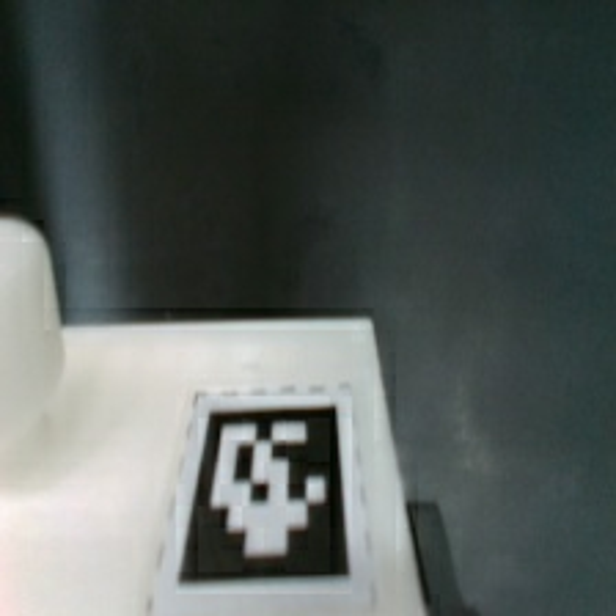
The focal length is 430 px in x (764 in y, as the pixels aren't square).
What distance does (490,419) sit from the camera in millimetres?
146

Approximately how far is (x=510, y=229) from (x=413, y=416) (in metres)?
0.04

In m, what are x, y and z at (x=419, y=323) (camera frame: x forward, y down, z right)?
(0.139, 0.004, 0.034)

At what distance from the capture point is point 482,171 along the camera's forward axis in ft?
0.42

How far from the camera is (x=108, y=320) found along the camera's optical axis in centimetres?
13.9

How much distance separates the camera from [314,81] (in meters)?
0.12

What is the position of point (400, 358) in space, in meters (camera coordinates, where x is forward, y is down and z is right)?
(0.142, 0.010, 0.029)

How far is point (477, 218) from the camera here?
0.13 m

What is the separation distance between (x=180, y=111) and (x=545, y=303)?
11.6 cm

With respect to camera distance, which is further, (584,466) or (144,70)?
(584,466)

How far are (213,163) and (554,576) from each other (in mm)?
146

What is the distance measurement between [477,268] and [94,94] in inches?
4.59

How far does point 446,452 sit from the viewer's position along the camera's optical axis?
0.489 feet

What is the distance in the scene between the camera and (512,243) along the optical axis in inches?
5.24

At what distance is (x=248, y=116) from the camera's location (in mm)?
125

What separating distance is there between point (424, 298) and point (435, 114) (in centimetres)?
3.2

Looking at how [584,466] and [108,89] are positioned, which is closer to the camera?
[108,89]

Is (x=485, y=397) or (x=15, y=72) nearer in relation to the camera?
(x=15, y=72)

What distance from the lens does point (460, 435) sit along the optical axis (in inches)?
5.82

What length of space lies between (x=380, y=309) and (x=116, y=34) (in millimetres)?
89

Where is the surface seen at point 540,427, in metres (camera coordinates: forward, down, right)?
(0.147, 0.024, 0.077)
